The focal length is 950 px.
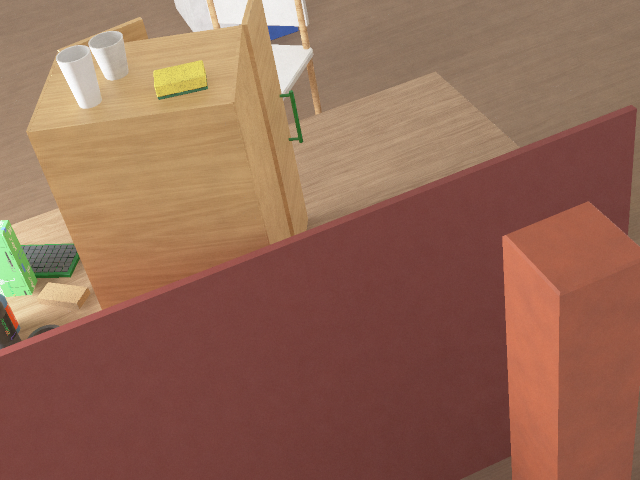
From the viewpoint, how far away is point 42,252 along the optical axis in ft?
8.75

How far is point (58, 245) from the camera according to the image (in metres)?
2.68

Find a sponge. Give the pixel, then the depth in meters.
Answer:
(180, 80), 1.819 meters

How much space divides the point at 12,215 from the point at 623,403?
306.0 centimetres

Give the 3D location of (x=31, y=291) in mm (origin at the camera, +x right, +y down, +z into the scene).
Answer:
(-776, 139, 2559)

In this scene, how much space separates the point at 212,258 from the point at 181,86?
39.7 cm

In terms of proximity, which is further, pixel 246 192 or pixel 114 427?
pixel 114 427

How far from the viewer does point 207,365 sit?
205.6cm

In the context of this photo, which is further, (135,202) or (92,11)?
(92,11)

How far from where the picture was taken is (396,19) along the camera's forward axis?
4.79m

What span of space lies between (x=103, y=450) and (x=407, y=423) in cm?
78.9

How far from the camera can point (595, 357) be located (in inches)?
57.10

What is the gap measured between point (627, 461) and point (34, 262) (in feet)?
5.53

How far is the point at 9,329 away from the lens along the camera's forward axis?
236.1 cm

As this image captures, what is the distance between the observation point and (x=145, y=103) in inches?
72.28

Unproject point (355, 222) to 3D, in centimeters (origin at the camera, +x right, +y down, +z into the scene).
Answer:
(7.4, -3.7, 198.8)

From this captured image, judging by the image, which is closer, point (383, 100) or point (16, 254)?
point (16, 254)

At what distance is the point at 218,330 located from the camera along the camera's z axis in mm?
2011
